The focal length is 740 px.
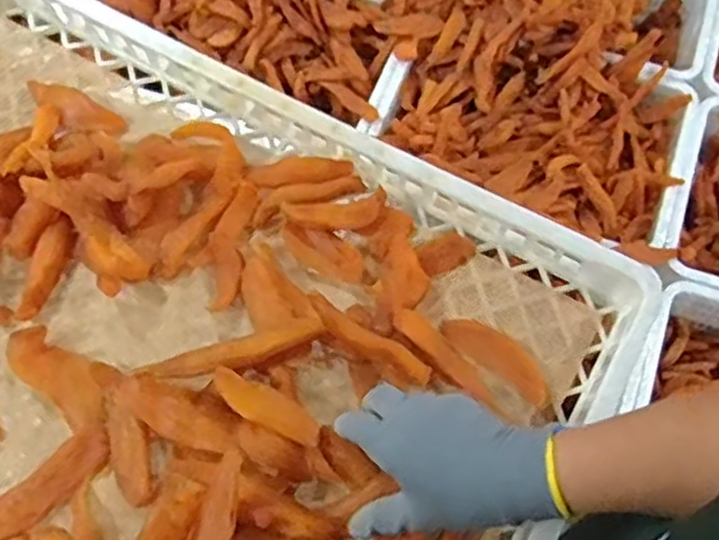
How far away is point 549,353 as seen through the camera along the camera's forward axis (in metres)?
0.568

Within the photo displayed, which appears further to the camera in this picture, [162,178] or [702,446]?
[162,178]

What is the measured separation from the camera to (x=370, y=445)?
19.37 inches

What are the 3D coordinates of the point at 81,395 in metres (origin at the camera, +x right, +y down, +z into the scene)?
(-0.211, 0.096, 0.583)

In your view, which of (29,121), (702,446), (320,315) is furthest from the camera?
(29,121)

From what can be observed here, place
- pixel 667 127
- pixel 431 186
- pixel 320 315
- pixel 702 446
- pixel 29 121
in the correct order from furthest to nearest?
pixel 667 127 > pixel 29 121 > pixel 431 186 > pixel 320 315 > pixel 702 446

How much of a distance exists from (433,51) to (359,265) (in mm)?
840

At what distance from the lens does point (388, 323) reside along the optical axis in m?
0.573

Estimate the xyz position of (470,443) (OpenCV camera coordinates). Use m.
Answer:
(0.073, 0.113, 0.476)

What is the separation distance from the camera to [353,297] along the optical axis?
0.600 m

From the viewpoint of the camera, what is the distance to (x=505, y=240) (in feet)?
1.999

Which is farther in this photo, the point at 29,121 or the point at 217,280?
the point at 29,121

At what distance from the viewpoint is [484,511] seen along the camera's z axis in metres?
0.447

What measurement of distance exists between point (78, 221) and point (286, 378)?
0.212m

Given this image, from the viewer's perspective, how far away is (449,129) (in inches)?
50.27

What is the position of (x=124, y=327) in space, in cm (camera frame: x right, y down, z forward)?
(-18.5, 4.6, 60.4)

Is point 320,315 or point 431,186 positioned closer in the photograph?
point 320,315

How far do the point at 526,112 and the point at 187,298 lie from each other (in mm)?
866

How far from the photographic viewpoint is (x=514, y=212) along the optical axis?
0.582 m

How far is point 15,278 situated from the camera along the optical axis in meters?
0.637

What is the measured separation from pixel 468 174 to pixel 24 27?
72.1 centimetres

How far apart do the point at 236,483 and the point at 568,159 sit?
88.3 cm

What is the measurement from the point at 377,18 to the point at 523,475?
1.082 metres
